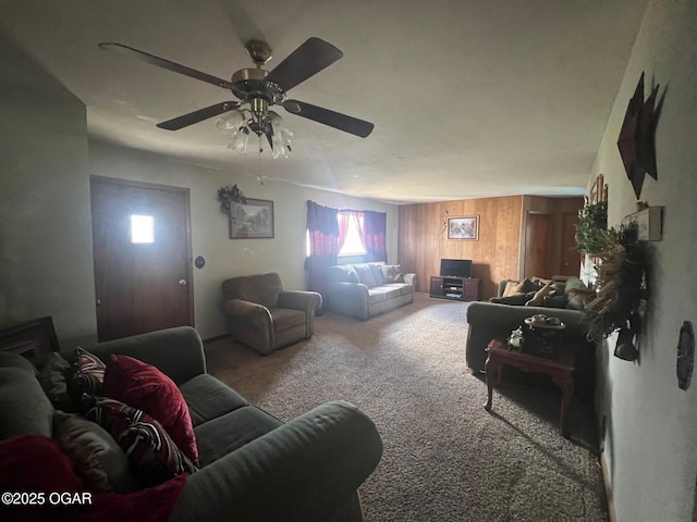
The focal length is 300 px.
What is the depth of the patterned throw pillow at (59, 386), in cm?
123.4
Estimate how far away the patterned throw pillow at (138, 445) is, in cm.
92.9
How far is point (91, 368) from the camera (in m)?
1.309
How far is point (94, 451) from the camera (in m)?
0.809
